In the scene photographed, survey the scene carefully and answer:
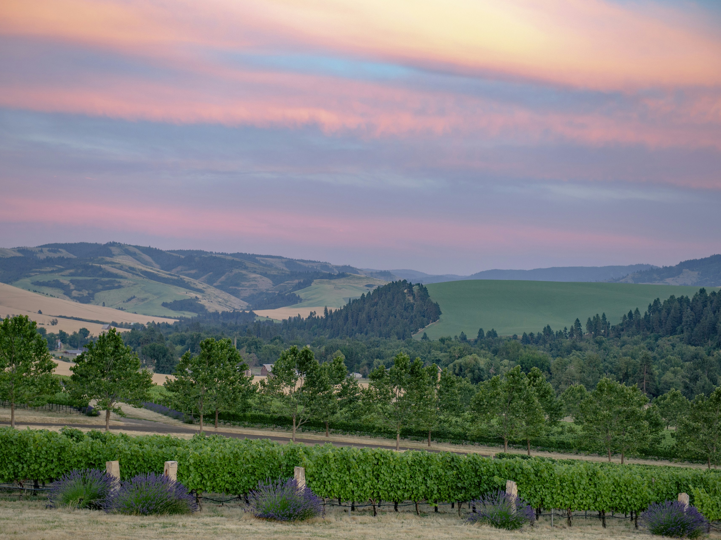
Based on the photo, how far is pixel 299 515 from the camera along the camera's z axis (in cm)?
2070

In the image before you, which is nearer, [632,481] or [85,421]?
[632,481]

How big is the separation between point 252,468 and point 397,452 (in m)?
6.41

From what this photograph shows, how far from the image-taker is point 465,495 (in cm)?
2472

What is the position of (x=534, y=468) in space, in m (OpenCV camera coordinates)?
(7.68, 8.81, 25.21)

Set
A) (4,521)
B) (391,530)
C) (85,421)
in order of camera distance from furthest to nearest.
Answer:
(85,421) > (391,530) > (4,521)

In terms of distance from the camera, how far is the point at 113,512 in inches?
762

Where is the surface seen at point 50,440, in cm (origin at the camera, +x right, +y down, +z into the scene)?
(-1267, 700, 2309)

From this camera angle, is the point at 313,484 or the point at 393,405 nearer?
the point at 313,484

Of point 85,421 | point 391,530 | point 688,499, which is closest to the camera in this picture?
point 391,530

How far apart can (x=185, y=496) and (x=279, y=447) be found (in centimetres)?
459

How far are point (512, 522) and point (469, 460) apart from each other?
12.3ft

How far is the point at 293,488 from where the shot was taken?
70.5 feet

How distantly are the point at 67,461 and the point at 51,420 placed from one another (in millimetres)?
39853

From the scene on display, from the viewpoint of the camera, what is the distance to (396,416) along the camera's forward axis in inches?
2377

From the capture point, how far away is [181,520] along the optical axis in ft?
63.0

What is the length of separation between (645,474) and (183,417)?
181ft

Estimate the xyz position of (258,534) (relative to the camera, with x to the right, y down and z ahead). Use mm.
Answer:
(-3197, 8320, 17788)

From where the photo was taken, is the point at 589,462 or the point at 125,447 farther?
the point at 589,462

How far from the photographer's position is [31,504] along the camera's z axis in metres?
20.8

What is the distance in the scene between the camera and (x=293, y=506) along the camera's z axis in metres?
20.7

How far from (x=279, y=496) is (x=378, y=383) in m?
42.6

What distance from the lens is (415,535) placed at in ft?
64.7
